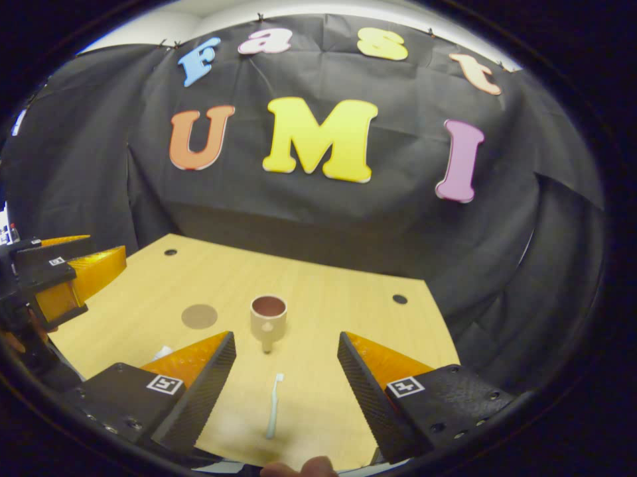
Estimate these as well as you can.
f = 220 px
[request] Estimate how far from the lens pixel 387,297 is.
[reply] Estimated at 0.686m.
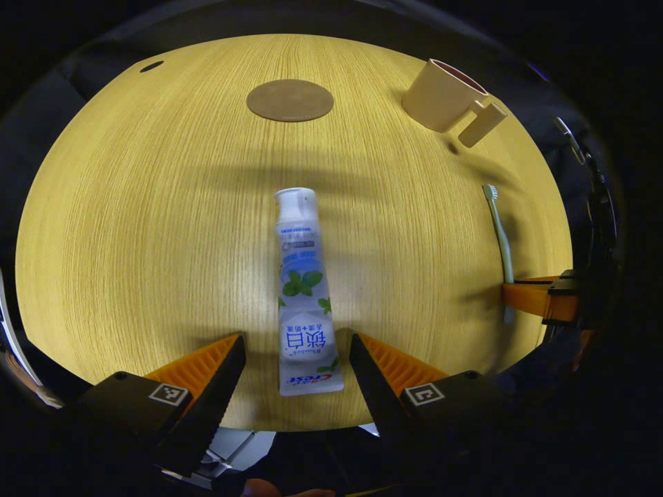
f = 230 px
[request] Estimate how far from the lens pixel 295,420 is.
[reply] Estimated at 0.059m.
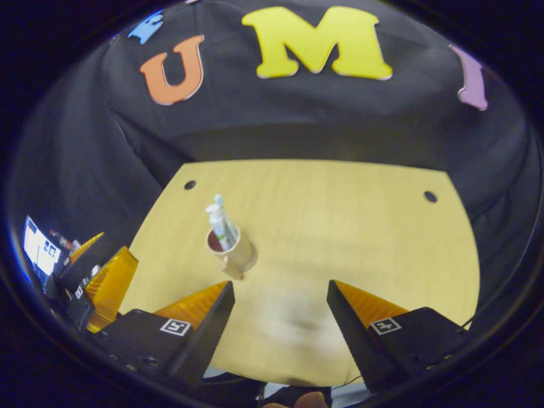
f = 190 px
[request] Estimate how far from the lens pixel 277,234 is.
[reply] Estimated at 0.473m.
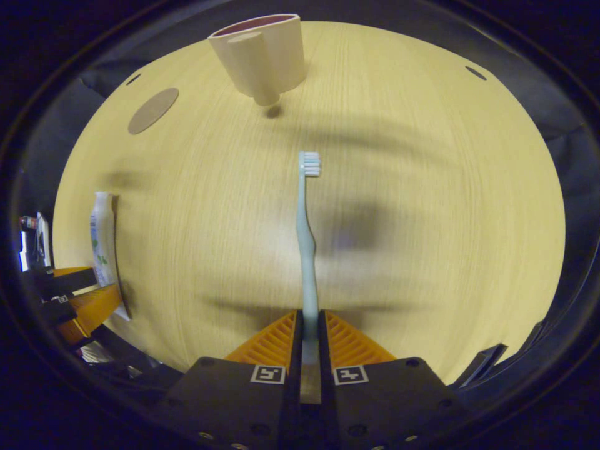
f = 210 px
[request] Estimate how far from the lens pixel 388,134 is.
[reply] Estimated at 0.155m.
